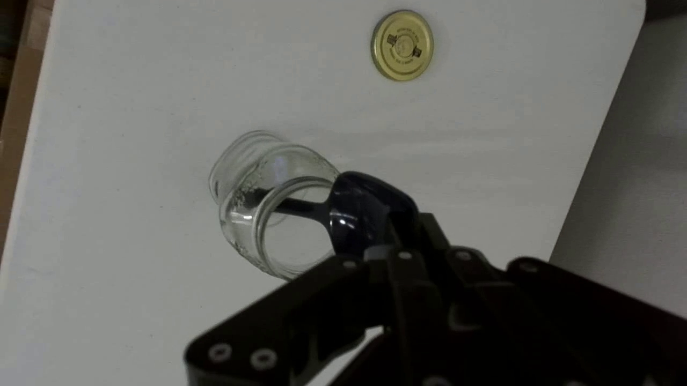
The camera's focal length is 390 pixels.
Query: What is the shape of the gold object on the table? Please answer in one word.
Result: Round
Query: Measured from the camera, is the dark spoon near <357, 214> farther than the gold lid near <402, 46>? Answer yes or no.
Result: no
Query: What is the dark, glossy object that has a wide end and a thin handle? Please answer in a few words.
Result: A dark spoon
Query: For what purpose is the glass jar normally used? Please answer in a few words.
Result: Storing food or other items
